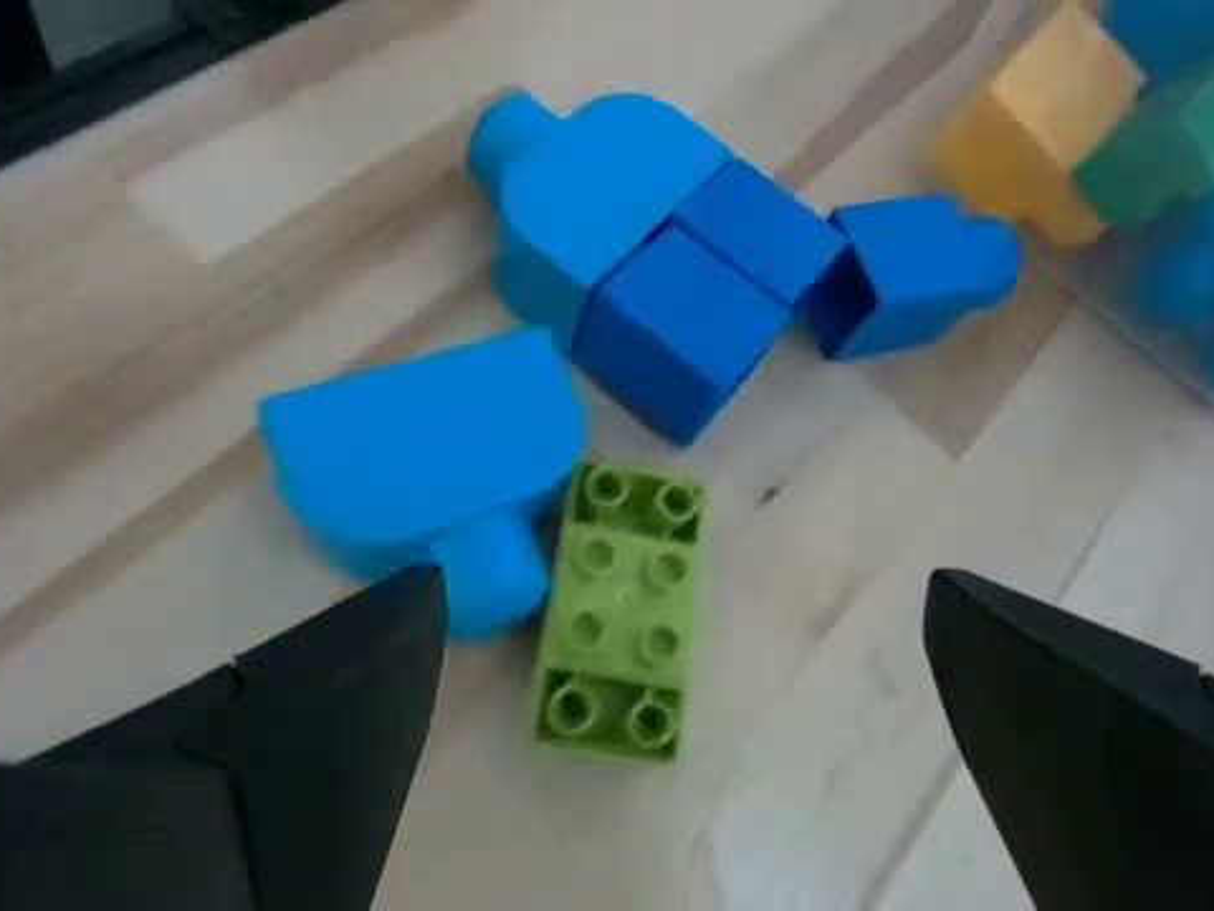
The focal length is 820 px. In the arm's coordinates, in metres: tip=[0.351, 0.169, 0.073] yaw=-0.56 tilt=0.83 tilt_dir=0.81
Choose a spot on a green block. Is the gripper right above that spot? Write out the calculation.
Green block: pixel (623, 603)
Spot straight below the gripper: (595, 688)
Gap right in the picture ≈ 0.005 m
Gap up in the picture ≈ 0.018 m
Picture right, in the arm's axes = (cos(yaw), sin(yaw)) = (cos(-0.56), sin(-0.56)) = (0.847, -0.531)
Picture up, in the arm's axes = (-sin(yaw), cos(yaw)) = (0.531, 0.847)
Move = gap right × picture right + gap up × picture up = 0.005 × (0.847, -0.531) + 0.018 × (0.531, 0.847) = (0.014, 0.013) m
Target = tip + move = (0.351, 0.169) + (0.014, 0.013) = (0.365, 0.182) m
Distance to move = √(0.014² + 0.013²) = 0.019 m
Lined up (within 0.02 m)? 0.019 < 0.02, so yes
